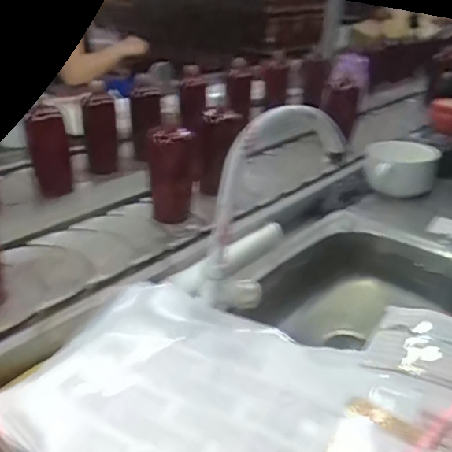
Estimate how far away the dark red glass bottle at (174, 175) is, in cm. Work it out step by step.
Edges: (170, 129), (170, 224)
True size ≈ 16.6 cm
Size in the image = 224 - 129 = 95 px
Focal length ≈ 470 px
Depth = focal length · true size / size in the image = 470 · 16.6 / 95 = 82.1 cm
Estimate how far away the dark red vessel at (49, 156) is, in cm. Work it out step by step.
Edges: (40, 103), (58, 196)
True size ≈ 18.2 cm
Size in the image = √((58 - 40)² + (196 - 103)²) = 95 px
Depth = focal length · true size / size in the image = 470 · 18.2 / 95 = 90.0 cm
